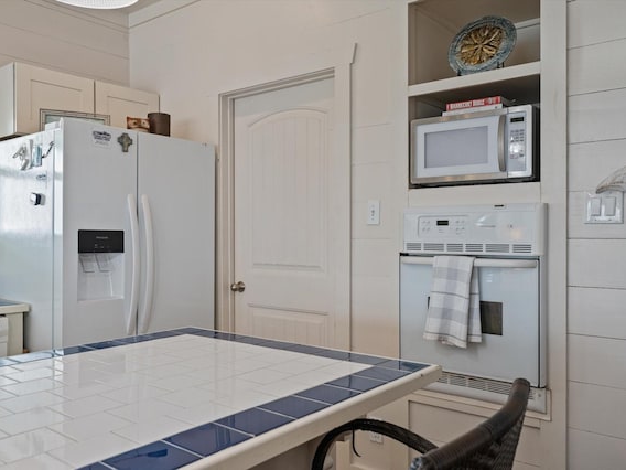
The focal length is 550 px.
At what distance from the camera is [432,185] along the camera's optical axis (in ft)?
7.93

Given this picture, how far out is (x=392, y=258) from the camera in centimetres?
253

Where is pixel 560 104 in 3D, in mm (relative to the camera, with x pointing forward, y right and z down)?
(2093, 925, -489)

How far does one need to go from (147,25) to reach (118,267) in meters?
1.83

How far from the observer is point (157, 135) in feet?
9.96

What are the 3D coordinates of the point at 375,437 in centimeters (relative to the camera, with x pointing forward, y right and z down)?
(259, 29, 94)

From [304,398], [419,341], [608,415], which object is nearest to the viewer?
[304,398]

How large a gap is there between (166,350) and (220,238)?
68.6 inches

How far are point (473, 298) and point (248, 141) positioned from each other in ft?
5.47

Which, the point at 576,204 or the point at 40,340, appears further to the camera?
the point at 40,340

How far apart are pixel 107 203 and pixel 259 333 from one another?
1.11m

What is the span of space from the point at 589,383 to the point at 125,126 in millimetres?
2857

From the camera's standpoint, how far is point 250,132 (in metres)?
3.24

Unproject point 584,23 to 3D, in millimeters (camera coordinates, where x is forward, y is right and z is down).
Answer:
(2060, 998, -776)

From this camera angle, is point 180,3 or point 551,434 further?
point 180,3

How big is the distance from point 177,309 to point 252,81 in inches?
52.7

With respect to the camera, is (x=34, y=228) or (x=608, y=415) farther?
(x=34, y=228)

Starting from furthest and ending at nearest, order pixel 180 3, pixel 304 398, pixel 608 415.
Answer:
pixel 180 3, pixel 608 415, pixel 304 398

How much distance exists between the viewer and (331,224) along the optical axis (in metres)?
2.79

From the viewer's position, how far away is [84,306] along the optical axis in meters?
2.63

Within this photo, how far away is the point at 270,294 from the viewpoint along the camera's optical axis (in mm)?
3118

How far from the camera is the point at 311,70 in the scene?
2.82 meters

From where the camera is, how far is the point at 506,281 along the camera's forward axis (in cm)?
214
